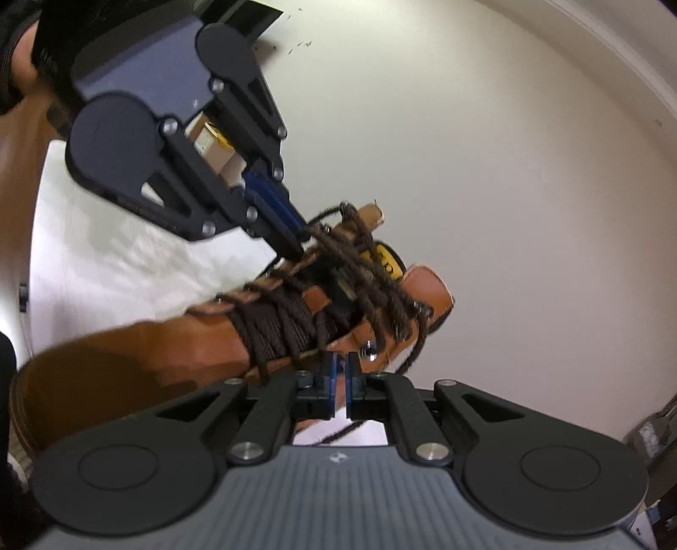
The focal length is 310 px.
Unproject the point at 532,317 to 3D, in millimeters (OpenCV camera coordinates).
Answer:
(976, 142, 1364)

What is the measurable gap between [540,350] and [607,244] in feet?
2.197

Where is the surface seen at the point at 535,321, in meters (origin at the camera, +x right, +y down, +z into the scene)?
(0.993, 0.162, 1.360)

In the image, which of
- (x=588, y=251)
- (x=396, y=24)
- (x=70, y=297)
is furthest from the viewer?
(x=396, y=24)

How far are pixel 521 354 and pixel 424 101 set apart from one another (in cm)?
149.7

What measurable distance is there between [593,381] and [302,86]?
2.602 m

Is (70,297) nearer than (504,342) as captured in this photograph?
Yes

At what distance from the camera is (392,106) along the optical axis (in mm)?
1612

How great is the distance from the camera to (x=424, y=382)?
64.50 inches

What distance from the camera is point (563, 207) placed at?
4.102ft

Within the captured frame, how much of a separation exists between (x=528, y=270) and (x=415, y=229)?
0.633 m

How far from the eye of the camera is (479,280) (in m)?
1.476

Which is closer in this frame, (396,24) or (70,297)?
(70,297)

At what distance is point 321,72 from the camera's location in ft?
5.850

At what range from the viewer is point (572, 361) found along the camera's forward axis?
1280 millimetres

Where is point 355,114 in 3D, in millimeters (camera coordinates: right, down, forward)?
(98, -1078, 1713)

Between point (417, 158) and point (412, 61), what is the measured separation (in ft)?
2.255

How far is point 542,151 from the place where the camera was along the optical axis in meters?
1.270

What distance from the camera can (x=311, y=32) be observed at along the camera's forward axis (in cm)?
178.6

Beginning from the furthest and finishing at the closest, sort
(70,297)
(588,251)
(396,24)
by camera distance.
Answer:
(396,24)
(588,251)
(70,297)

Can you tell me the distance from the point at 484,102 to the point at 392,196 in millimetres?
790

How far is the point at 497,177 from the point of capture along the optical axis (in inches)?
54.92
